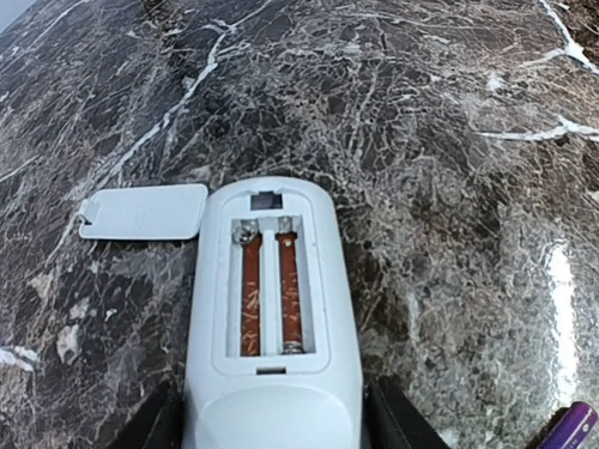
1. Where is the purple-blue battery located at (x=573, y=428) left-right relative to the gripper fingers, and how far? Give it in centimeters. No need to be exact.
Right by 8 cm.
